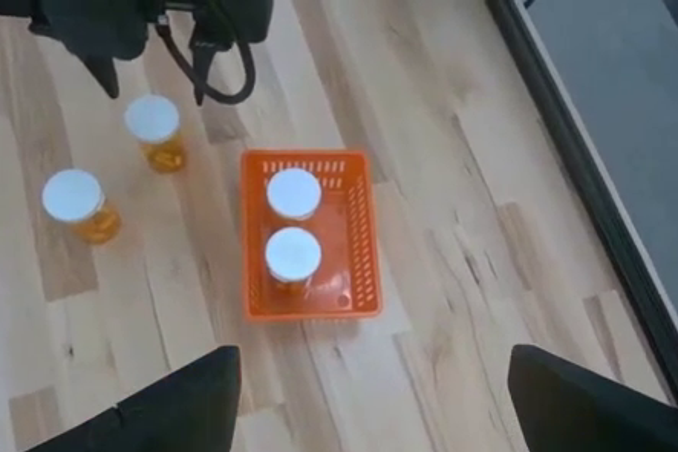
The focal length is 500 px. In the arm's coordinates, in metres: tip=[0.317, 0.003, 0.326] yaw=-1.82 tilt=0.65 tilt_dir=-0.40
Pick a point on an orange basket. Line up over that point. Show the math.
Orange basket: at (343, 291)
Spot straight below the gripper: (299, 407)
Gap right in the image ~ 0.039 m
Gap up in the image ~ 0.105 m
Image right, in the arm's axes = (cos(yaw), sin(yaw)) = (cos(-1.82), sin(-1.82)) = (-0.247, -0.969)
Image up, in the arm's axes = (-sin(yaw), cos(yaw)) = (0.969, -0.247)
Move = gap right * image right + gap up * image up = 0.039 * (-0.247, -0.969) + 0.105 * (0.969, -0.247) = (0.092, -0.064) m
Goal = tip + move = (0.317, 0.003) + (0.092, -0.064) = (0.409, -0.061) m
Length of the move = sqrt(0.092**2 + (-0.064)**2) = 0.112 m
Lined up before the move (within 0.02 m)? 0.112 >= 0.02, so no
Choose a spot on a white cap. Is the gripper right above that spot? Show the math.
White cap: at (291, 245)
Spot straight below the gripper: (299, 407)
Gap right in the image ~ -0.012 m
Gap up in the image ~ 0.125 m
Image right, in the arm's axes = (cos(yaw), sin(yaw)) = (cos(-1.82), sin(-1.82)) = (-0.247, -0.969)
Image up, in the arm's axes = (-sin(yaw), cos(yaw)) = (0.969, -0.247)
Move = gap right * image right + gap up * image up = -0.012 * (-0.247, -0.969) + 0.125 * (0.969, -0.247) = (0.124, -0.019) m
Goal = tip + move = (0.317, 0.003) + (0.124, -0.019) = (0.441, -0.016) m
Length of the move = sqrt(0.124**2 + (-0.019)**2) = 0.125 m
Lined up (within 0.02 m)? 0.125 >= 0.02, so no
